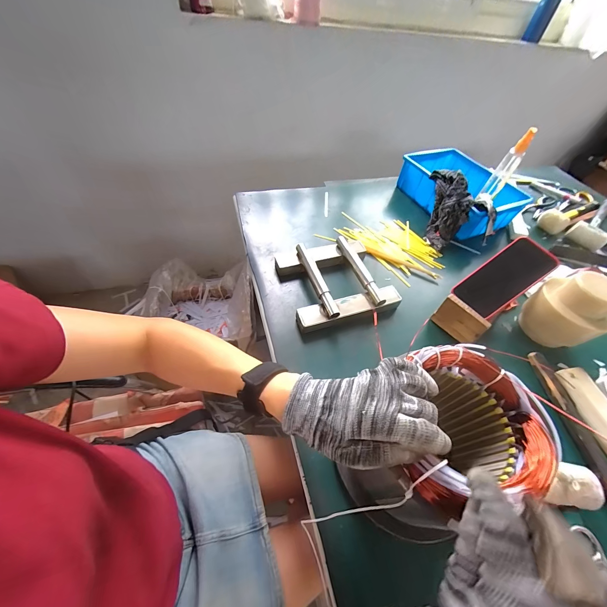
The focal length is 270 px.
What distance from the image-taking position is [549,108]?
1272 millimetres

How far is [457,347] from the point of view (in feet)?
0.890

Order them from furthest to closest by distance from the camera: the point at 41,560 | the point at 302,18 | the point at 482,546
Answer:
the point at 302,18, the point at 41,560, the point at 482,546

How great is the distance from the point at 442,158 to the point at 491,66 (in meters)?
0.899

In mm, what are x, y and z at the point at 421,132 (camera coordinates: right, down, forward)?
(671, -976, 1541)

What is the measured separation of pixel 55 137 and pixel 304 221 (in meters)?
1.199

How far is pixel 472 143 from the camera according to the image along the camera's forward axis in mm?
1526

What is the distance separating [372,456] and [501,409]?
0.515ft

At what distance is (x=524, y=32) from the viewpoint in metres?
1.023

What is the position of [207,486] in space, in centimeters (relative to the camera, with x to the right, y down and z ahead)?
(-16.6, 31.5, 46.4)

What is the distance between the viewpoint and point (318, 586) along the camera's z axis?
0.447 metres

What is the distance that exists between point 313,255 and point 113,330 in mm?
359

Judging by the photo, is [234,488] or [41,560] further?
[234,488]

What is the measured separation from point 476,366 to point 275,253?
423 millimetres

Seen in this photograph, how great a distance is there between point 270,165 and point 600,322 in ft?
4.340

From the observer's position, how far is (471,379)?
285mm

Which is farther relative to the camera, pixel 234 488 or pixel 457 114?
pixel 457 114

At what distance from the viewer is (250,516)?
0.460 meters

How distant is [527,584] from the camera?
137 mm

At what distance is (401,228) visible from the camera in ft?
2.201

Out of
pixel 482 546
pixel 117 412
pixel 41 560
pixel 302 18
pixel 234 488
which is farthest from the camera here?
pixel 302 18

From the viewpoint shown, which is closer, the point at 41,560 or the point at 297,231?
the point at 41,560

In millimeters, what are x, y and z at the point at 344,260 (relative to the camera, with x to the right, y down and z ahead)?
(85, -89, 565)
